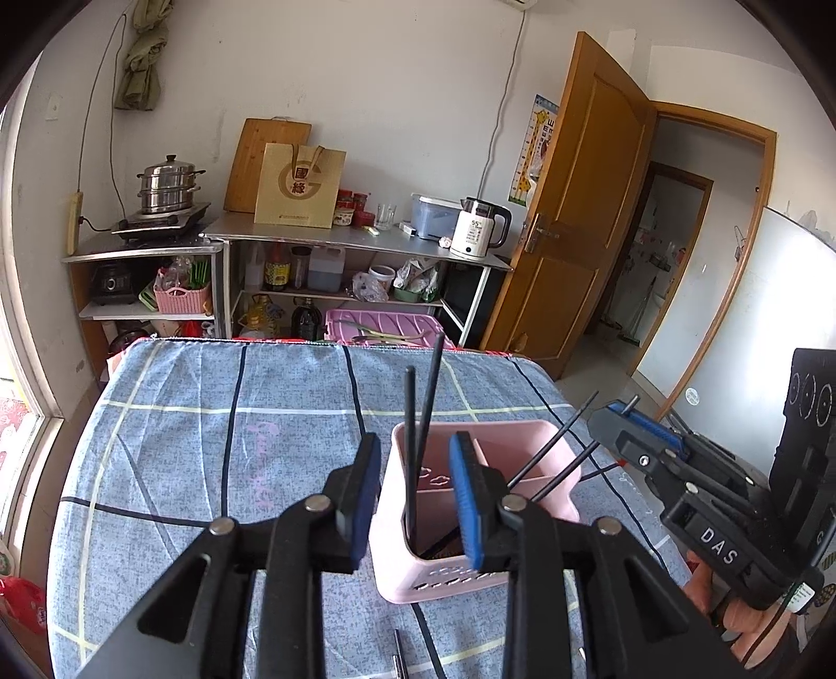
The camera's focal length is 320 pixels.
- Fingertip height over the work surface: 196 millimeters
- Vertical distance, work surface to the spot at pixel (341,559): 219 millimeters
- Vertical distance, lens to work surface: 295 millimeters
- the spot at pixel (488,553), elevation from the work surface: 229 millimeters
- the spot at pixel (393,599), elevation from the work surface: 0 millimeters
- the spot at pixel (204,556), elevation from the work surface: 217 millimeters
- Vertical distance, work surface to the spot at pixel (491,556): 229 millimeters
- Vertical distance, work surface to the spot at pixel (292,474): 0 millimeters
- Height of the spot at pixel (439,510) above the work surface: 96 millimeters
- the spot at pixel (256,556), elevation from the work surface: 216 millimeters
